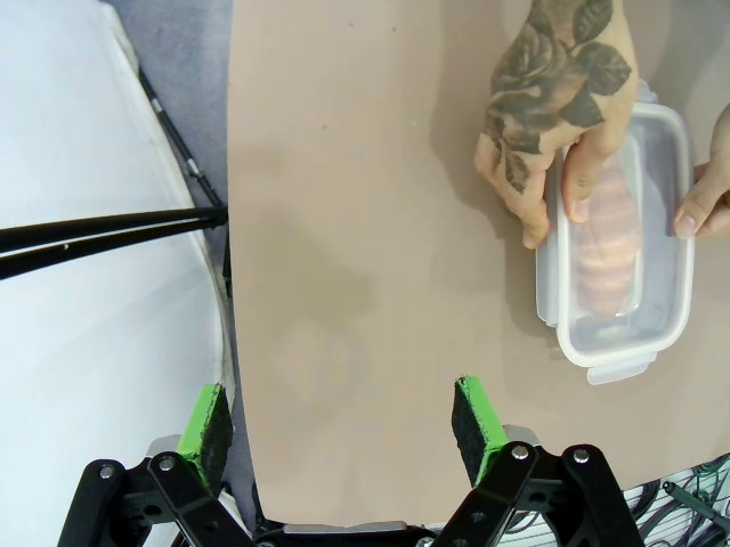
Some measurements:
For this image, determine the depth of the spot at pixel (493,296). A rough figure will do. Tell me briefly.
Maybe 32 centimetres.
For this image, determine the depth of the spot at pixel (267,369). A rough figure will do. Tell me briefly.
Maybe 33 centimetres.
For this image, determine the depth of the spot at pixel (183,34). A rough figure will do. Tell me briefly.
Maybe 103 centimetres.
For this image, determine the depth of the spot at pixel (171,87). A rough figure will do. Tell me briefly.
Maybe 107 centimetres.
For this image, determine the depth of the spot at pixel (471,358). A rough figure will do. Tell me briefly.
Maybe 33 centimetres.
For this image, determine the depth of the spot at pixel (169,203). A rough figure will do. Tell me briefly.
Maybe 108 centimetres.
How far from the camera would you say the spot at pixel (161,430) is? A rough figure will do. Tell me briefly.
Approximately 73 centimetres.
